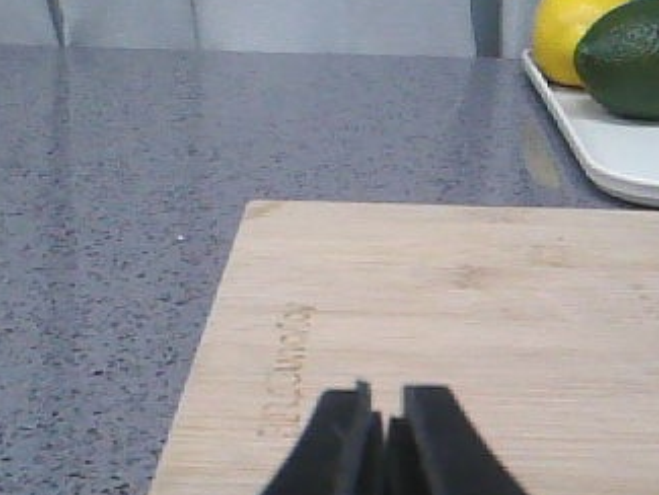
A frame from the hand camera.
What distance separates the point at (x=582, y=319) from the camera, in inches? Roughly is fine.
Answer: About 12 in from the camera.
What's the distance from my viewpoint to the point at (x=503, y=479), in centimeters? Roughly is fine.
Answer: Around 10 cm.
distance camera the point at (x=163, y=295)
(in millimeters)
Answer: Depth: 352 mm.
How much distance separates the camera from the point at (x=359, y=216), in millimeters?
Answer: Close to 377 mm.
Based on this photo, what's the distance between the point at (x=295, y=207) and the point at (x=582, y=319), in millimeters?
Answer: It comes to 127 mm.
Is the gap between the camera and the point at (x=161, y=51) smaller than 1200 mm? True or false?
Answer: True.
